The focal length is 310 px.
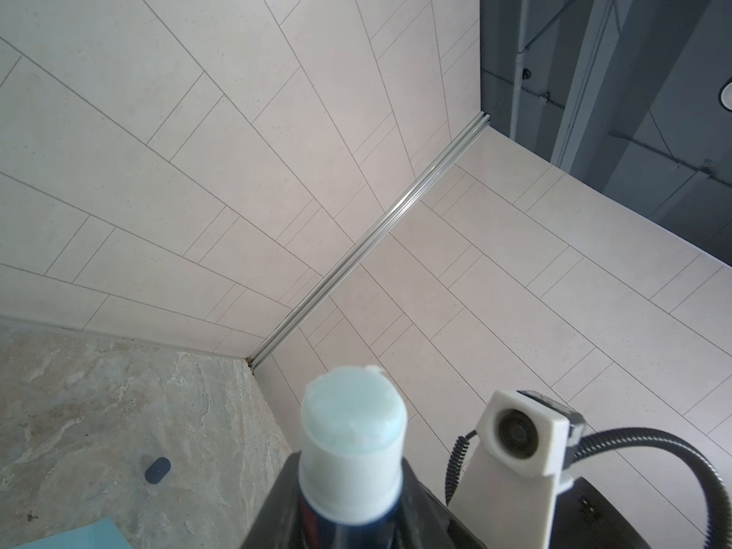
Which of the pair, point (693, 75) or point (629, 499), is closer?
point (629, 499)

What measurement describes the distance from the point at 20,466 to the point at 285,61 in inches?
24.54

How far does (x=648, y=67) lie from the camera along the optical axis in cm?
259.7

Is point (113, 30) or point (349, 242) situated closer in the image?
point (113, 30)

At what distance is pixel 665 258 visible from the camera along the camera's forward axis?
703mm

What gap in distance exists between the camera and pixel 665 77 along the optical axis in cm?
259.9

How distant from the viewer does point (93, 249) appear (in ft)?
1.539

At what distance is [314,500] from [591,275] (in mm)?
842

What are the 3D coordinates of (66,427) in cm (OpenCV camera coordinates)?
(-41.6, 19.8, 37.8)

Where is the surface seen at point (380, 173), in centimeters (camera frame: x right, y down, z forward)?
(3.2, -23.8, 80.0)

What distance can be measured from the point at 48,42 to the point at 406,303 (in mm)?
758

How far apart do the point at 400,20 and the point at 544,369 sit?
71.5cm

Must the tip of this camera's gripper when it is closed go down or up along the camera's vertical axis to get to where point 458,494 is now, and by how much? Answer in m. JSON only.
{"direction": "down", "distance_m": 0.064}

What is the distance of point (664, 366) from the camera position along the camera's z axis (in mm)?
644

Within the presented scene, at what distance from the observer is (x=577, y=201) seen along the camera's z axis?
79.3 centimetres

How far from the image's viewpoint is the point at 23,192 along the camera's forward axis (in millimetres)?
376

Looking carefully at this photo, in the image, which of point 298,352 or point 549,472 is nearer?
point 549,472

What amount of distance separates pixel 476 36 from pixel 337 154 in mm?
392

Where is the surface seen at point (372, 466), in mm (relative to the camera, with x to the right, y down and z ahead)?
(1, 39, 64)

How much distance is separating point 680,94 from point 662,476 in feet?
10.460

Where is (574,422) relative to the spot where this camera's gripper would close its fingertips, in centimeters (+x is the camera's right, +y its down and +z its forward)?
(10.8, 1.1, 6.2)

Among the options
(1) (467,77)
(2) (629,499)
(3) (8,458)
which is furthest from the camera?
(1) (467,77)

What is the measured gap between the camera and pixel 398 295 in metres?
0.855

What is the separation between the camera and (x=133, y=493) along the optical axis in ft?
1.275

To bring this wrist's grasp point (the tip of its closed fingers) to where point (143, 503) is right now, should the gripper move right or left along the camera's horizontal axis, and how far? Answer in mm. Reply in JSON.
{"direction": "left", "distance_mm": 304}

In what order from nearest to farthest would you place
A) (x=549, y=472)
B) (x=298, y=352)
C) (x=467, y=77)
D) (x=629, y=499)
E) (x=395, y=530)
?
(x=395, y=530) → (x=549, y=472) → (x=629, y=499) → (x=467, y=77) → (x=298, y=352)

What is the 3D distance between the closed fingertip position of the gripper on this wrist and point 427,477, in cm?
72.7
